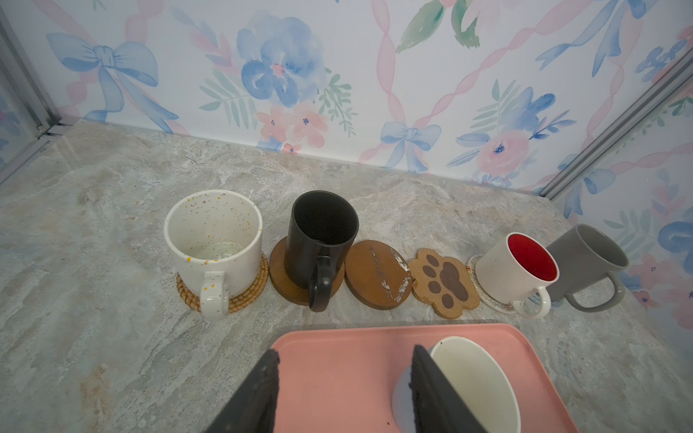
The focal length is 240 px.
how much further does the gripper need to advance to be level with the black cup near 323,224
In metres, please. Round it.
0.23 metres.

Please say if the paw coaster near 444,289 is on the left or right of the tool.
Right.

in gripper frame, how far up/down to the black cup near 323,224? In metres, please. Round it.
The TCP, moving up or down in the gripper frame to center on the black cup near 323,224, needs to go 0.07 metres down.

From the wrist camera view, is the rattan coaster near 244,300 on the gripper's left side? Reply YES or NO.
YES.

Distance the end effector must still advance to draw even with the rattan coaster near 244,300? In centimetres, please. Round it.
16 centimetres.

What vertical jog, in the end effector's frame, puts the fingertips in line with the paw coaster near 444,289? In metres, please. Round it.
The up/down offset of the paw coaster near 444,289 from the tool axis, in the gripper's frame, is 0.18 metres down.

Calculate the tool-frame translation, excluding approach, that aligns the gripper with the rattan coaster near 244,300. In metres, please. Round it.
The alignment correction needed for the rattan coaster near 244,300 in the gripper's own frame is 0.12 metres left and 0.13 metres down.

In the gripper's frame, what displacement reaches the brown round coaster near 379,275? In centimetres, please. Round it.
Shift 6 centimetres right, 15 centimetres down and 23 centimetres forward.

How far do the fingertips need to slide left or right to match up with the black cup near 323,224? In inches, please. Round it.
Left 1 inch.

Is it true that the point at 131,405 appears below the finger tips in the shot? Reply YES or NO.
YES.

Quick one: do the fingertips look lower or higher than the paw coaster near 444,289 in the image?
The fingertips are lower in the image.

